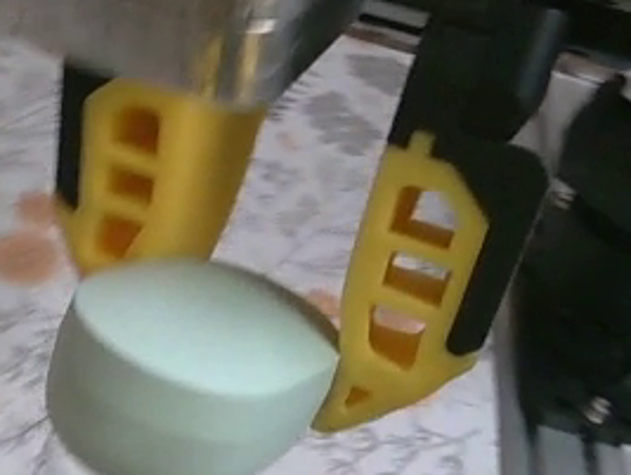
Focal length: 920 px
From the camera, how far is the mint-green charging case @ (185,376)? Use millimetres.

137 millimetres

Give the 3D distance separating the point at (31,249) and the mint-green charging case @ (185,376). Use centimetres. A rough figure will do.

36 centimetres

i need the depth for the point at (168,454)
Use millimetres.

139 millimetres

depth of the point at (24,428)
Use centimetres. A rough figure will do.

39 centimetres

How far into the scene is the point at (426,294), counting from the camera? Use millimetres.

160 millimetres

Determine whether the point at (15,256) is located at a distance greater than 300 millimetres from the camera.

Yes

